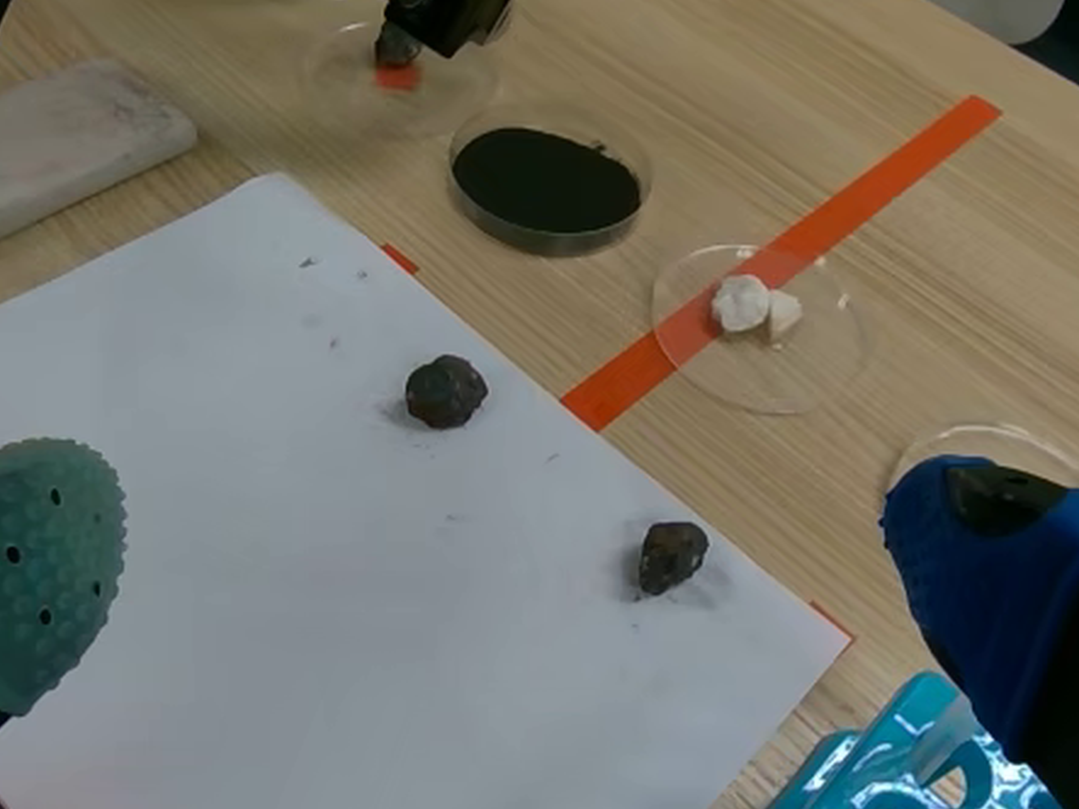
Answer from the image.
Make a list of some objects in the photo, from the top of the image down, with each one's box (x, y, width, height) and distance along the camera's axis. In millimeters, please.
- clear petri dish: [301, 22, 197, 116], 445 mm
- dark rock: [374, 24, 49, 46], 453 mm
- clear petri dish: [450, 102, 201, 156], 418 mm
- clear petri dish: [651, 243, 219, 172], 387 mm
- white rock: [712, 275, 58, 58], 376 mm
- white rock: [768, 292, 34, 55], 380 mm
- dark rock: [406, 355, 82, 75], 330 mm
- dark rock: [639, 522, 71, 73], 302 mm

